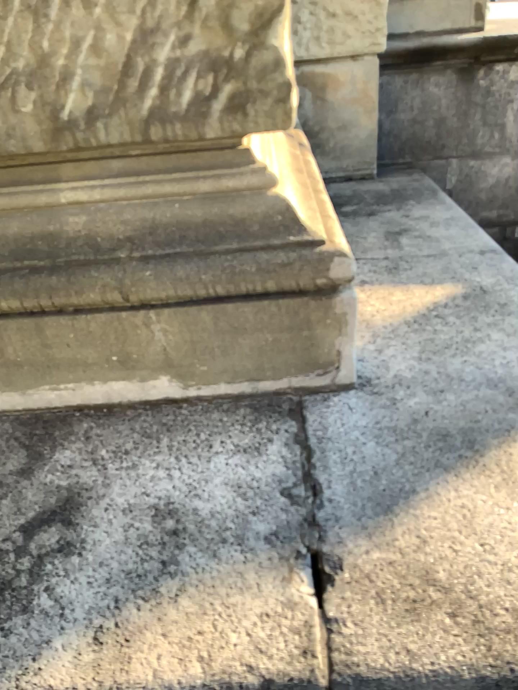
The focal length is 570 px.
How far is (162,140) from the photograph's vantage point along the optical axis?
1127 millimetres

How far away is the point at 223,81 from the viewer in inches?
42.4

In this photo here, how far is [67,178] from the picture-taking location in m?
1.25

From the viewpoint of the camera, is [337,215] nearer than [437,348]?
No

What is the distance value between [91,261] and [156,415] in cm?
37

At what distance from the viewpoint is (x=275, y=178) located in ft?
3.98

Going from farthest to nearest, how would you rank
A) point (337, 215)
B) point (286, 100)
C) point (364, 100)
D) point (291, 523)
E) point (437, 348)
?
point (364, 100) → point (337, 215) → point (437, 348) → point (286, 100) → point (291, 523)

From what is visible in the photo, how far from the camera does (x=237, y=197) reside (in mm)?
1224

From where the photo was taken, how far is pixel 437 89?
2.96 meters

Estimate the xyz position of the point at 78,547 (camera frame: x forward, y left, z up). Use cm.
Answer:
(99, 31, -36)

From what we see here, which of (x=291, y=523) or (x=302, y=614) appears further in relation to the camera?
(x=291, y=523)

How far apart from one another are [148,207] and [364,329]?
0.67 metres

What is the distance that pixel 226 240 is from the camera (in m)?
1.20

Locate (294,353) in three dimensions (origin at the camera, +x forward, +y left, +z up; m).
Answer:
(1.25, -0.08, -0.03)

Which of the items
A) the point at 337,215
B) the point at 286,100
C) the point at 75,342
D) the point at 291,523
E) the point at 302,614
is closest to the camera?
the point at 302,614

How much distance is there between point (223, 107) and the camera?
1.10 metres

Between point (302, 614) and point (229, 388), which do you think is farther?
point (229, 388)

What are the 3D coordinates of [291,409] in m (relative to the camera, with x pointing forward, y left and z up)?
(1.26, -0.07, -0.16)

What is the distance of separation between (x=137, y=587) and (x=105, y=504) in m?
0.20

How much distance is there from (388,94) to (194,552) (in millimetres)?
2703

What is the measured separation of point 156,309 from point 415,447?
0.60 meters

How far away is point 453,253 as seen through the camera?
1960 mm

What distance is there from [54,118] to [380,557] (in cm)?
100
